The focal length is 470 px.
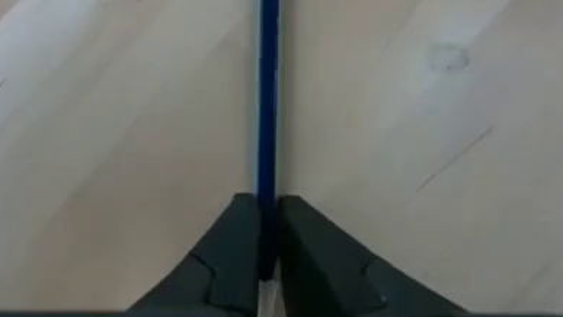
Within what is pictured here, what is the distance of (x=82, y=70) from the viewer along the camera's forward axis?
97 millimetres

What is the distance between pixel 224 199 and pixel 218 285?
35mm

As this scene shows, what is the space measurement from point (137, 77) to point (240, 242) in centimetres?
4.3

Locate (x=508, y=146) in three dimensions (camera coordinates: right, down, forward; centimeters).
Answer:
(4.7, -0.3, 10.3)

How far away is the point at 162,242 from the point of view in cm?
9.8

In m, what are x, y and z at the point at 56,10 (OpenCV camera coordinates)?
(-0.049, -0.032, 0.096)

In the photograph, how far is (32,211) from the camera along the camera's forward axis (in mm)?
97

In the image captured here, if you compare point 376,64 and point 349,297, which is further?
point 376,64

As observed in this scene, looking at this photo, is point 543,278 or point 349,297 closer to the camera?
point 349,297

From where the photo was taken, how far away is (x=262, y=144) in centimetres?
9.8

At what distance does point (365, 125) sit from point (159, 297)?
5.6cm

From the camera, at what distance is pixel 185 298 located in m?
0.061

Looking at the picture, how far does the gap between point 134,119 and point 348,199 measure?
4.8 cm

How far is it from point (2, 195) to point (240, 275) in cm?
6.3

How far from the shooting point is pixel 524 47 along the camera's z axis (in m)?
0.103

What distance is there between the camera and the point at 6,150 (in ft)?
0.317

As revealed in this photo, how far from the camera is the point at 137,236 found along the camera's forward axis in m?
0.097

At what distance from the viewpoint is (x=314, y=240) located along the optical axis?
8.2 centimetres

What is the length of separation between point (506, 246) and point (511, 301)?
0.012 m

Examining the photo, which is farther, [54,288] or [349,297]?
[54,288]

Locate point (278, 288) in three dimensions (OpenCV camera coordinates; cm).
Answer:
(-0.1, 2.7, 10.0)
